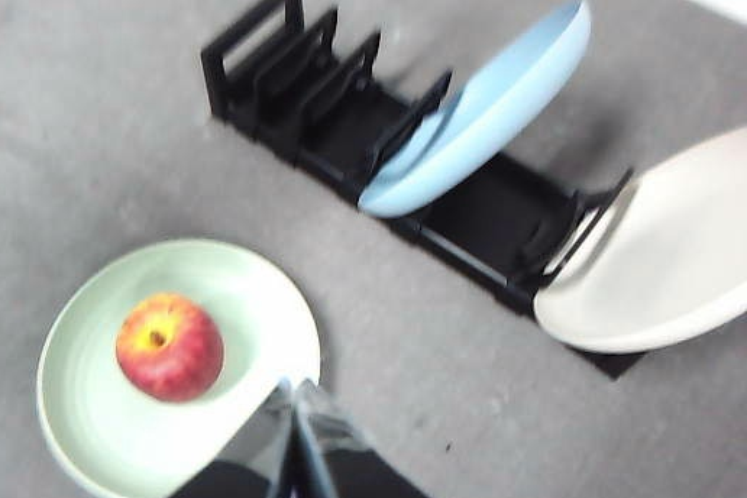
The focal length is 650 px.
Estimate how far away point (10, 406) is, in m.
0.475
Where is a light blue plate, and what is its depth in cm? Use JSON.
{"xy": [478, 120], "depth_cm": 37.6}
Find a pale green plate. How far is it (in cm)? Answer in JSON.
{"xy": [131, 446], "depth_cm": 45.4}
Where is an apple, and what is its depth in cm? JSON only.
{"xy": [170, 342], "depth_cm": 42.2}
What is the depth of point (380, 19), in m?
0.653
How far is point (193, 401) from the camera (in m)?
0.470
